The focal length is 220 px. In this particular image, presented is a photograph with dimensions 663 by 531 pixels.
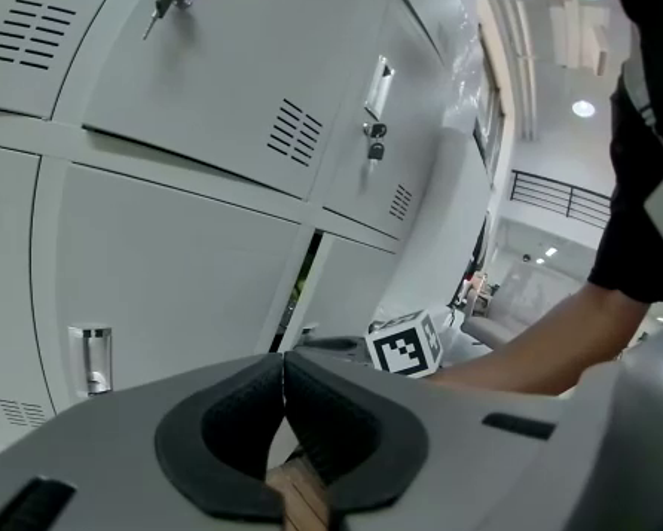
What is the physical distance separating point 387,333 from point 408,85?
0.428 m

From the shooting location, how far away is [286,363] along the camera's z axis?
3.99 inches

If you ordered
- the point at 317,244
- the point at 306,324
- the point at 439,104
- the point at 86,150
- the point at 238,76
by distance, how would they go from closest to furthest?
the point at 86,150 → the point at 238,76 → the point at 317,244 → the point at 306,324 → the point at 439,104

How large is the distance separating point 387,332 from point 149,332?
268mm

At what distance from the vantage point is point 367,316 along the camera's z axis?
0.550 m

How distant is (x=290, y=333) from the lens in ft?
1.168

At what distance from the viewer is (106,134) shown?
0.107 m

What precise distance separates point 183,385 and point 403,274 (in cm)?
55.1

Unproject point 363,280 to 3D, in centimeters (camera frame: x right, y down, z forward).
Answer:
(6.6, 3.1, 47.0)

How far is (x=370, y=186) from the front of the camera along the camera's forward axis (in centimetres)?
37.2

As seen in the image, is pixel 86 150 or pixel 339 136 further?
pixel 339 136

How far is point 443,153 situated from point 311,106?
416 mm

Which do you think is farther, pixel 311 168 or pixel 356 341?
pixel 356 341

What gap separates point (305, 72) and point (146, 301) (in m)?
0.312

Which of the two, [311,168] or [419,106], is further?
[419,106]

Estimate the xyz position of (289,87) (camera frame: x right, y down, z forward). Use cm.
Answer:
(-3.9, -19.9, 20.4)

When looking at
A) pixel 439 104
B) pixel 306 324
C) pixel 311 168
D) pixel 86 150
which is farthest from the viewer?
pixel 439 104

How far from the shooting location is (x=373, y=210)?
1.326 feet

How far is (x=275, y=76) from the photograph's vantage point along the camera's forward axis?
0.188m

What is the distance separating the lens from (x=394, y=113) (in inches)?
13.72

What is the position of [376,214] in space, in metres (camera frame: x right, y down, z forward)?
(0.086, -0.093, 0.415)

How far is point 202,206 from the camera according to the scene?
0.187 meters

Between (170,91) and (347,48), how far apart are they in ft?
0.802
